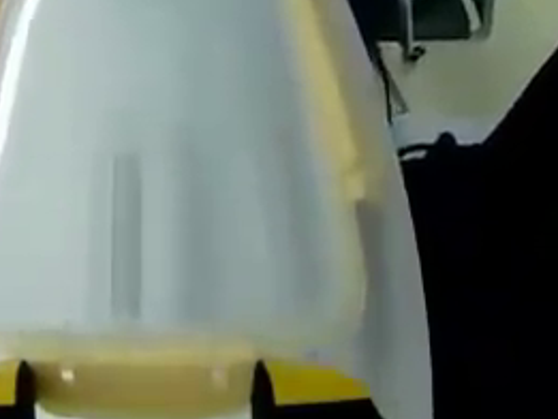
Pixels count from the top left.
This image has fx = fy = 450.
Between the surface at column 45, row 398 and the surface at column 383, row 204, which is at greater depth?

The surface at column 383, row 204

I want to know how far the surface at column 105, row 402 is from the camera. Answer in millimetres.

Approx. 107 mm

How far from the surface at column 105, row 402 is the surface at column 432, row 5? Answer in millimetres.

Approx. 1182 mm

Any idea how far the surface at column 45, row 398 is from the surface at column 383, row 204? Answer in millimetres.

Approx. 341 mm

